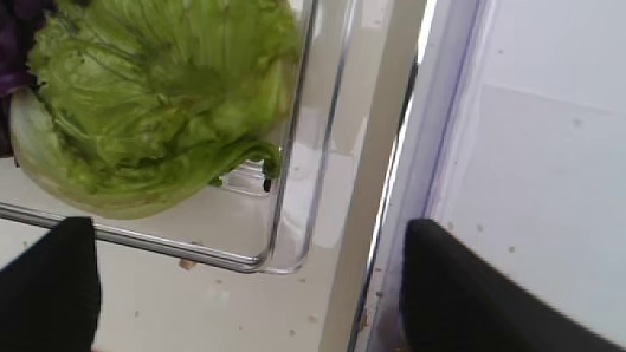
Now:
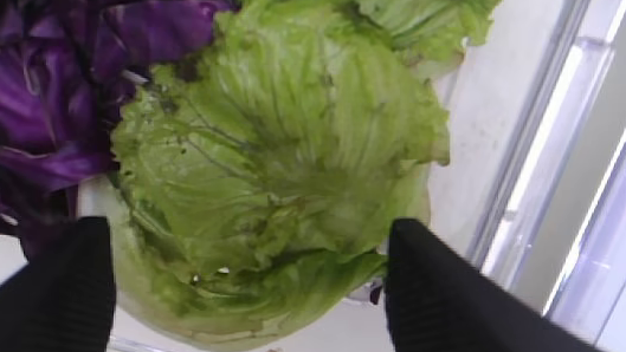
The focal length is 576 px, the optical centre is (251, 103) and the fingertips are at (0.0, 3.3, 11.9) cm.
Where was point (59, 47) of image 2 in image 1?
out of view
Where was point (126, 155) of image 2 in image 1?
[38, 67]
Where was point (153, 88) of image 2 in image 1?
[58, 15]
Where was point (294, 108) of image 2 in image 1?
[159, 16]
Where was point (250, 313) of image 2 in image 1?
[147, 189]
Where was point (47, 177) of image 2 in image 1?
out of view
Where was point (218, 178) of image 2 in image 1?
[113, 82]
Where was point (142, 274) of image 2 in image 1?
[62, 165]
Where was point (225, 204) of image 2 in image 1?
[121, 103]
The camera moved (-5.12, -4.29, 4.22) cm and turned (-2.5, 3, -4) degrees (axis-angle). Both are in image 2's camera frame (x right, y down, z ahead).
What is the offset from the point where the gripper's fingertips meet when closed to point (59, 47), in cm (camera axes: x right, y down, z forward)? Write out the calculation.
Same point in image 1: out of view, so can't triangulate
Estimated depth ~ 17.1 cm
Right of the camera = (x - centre x) * depth / focal length = (59 - 251) * 17.1 / 576 = -5.7 cm
Down from the camera = (y - centre y) * depth / focal length = (47 - 103) * 17.1 / 576 = -1.7 cm
Offset = (right, down, depth) - fingertips = (-5.7, -1.7, 17.1) - (0.0, 3.3, 11.9) = (-5.7, -5.0, 5.2) cm
Is that point where the fingertips would close? no
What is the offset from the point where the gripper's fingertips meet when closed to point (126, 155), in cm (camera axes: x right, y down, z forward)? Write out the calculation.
Same point in image 1: (38, 67)
Lens distortion: small
With the camera's turn undone = (38, 67) rotated by (2.5, -3, 4) degrees = (6, 24)
Disparity in y = 24 - 155 = -131 px
Pixels from centre = 24 - 103 = -79 px
Depth = (focal length * move down - pixels from centre * move ahead) / disparity = (576 * (-4.29) - (-79) * 4.22) / (-131) = (-2471.04 - (-333.38)) / (-131) = -2137.66 / (-131) = 16.3 cm
Right of the camera = (x - centre x) * depth / focal length = (126 - 251) * 16.3 / 576 = -3.5 cm
Down from the camera = (y - centre y) * depth / focal length = (155 - 103) * 16.3 / 576 = 1.5 cm
Offset = (right, down, depth) - fingertips = (-3.5, 1.5, 16.3) - (0.0, 3.3, 11.9) = (-3.5, -1.8, 4.4) cm
Is that point where the fingertips would close? no
